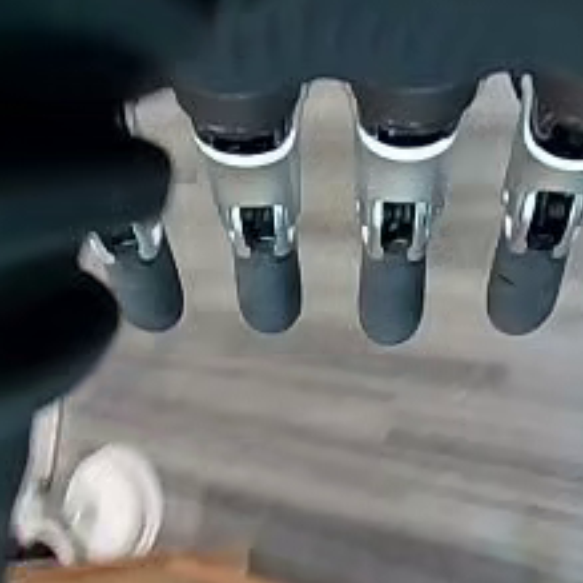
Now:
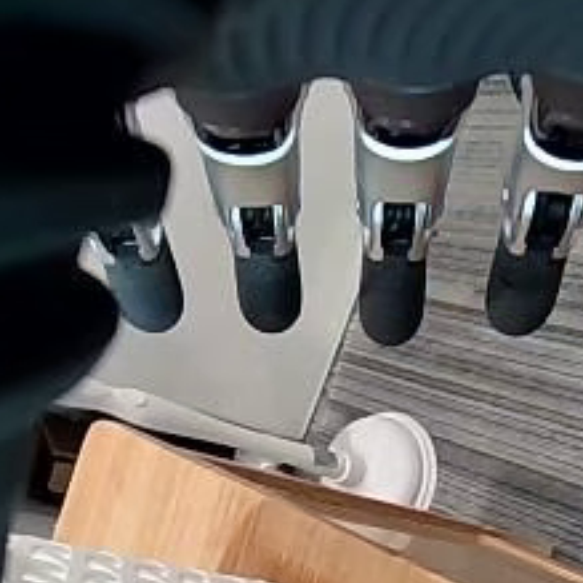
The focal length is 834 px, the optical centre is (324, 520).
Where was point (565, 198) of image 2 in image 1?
on the gripper
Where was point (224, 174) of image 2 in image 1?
on the gripper
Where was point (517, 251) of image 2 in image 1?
on the gripper
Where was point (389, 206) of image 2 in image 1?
on the gripper
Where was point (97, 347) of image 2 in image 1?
on the gripper
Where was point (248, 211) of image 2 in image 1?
on the gripper
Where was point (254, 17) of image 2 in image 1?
on the gripper
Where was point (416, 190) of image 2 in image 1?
on the gripper
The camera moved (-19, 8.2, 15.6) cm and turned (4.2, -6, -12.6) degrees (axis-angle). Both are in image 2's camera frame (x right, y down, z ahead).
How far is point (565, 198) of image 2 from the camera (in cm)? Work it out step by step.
In image 1: it moves with the camera, so can't triangulate
Estimated depth ≈ 14.5 cm
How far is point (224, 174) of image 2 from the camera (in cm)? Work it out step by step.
In image 1: it moves with the camera, so can't triangulate
Estimated depth ≈ 14.9 cm
